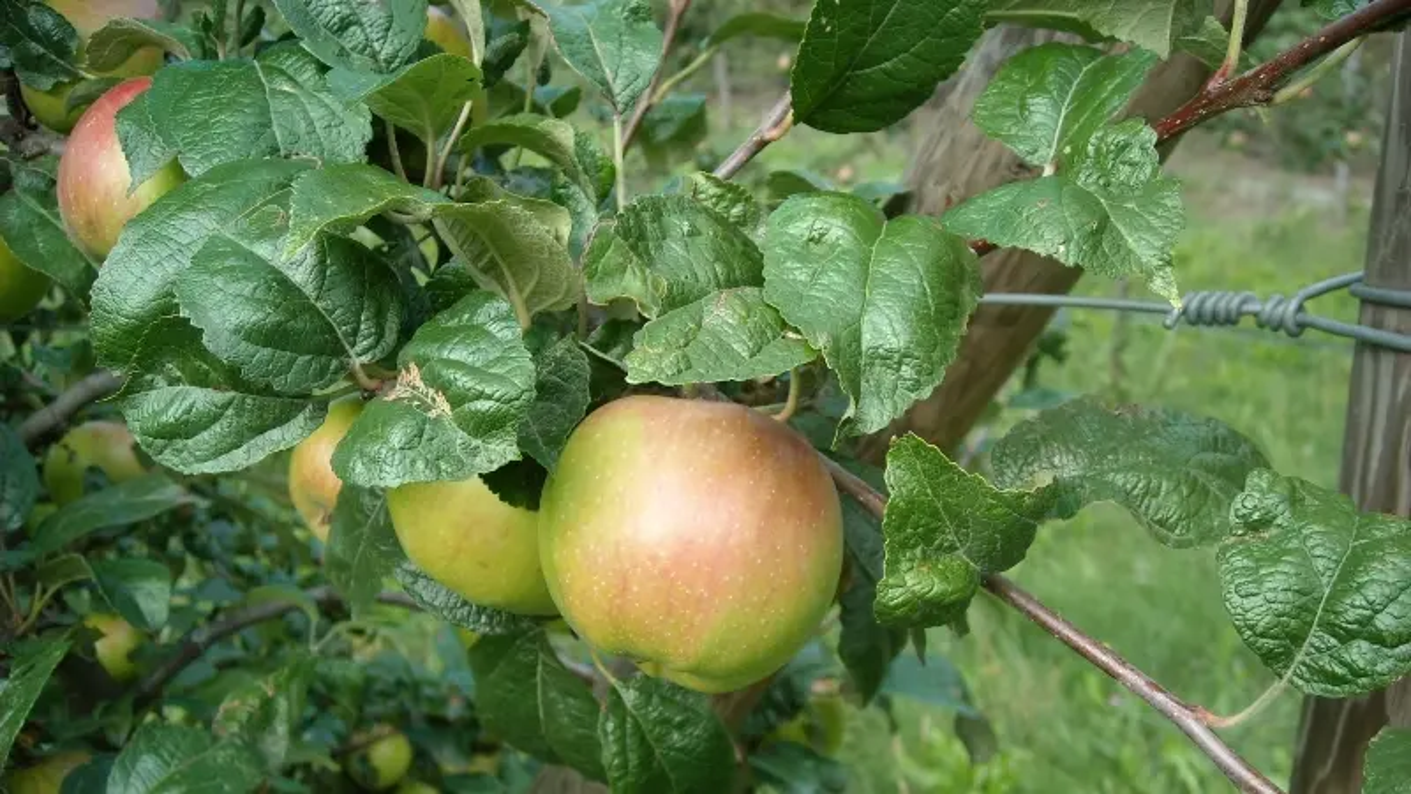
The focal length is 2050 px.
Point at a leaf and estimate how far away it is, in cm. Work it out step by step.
Position in the image: (1134, 464)
Endpoints: (997, 443), (1244, 482)
Size in the image = √((1244 - 997)² + (482 - 443)²) = 250 px
Real size ≈ 6.7 cm
Depth = focal length × real size / size in the image = 2050 × 6.7 / 250 = 54.9 cm
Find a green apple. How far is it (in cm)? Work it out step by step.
Position in the image: (692, 540)
Endpoints: (558, 466), (826, 611)
Size in the image = √((826 - 558)² + (611 - 466)²) = 305 px
Real size ≈ 7.4 cm
Depth = focal length × real size / size in the image = 2050 × 7.4 / 305 = 49.7 cm
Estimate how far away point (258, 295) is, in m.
0.489
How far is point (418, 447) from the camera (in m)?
0.471
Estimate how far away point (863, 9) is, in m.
0.499
